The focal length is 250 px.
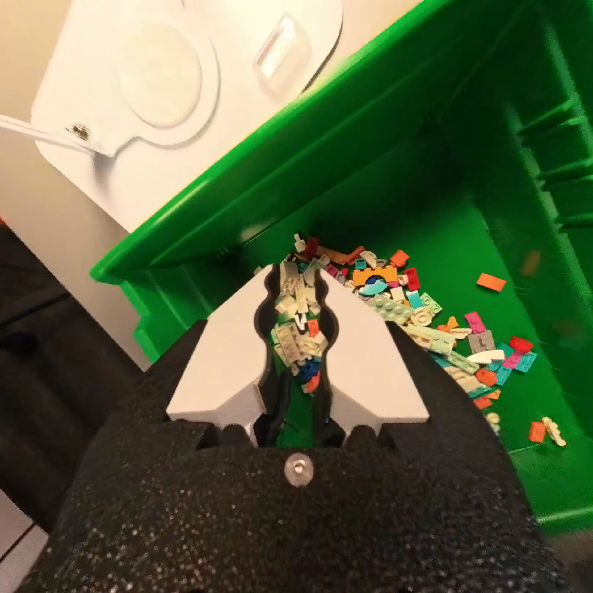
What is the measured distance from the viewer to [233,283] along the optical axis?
207 mm

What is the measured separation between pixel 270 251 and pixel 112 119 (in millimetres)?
157

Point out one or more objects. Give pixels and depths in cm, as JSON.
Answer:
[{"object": "lone orange plate", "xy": [491, 282], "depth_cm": 17.6}, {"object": "green plastic bin", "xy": [353, 112], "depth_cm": 10.5}]

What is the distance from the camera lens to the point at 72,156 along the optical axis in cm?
20.7

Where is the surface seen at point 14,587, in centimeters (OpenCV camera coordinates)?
(-155.9, 160.7, 137.3)

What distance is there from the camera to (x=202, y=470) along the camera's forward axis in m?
0.049

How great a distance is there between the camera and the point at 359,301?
0.105m

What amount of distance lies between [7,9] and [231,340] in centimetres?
32.7

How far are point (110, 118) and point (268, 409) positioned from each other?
0.817 feet

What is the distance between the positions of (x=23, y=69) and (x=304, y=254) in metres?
0.271

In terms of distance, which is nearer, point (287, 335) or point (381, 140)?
point (381, 140)

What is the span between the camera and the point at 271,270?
0.124m

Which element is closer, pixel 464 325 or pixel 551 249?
pixel 551 249

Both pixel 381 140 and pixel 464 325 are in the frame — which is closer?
pixel 381 140

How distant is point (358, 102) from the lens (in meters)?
0.100

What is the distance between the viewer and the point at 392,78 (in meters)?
0.096

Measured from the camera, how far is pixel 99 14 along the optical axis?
177mm

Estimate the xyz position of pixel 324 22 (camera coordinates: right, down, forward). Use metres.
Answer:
(0.018, -0.176, 0.160)
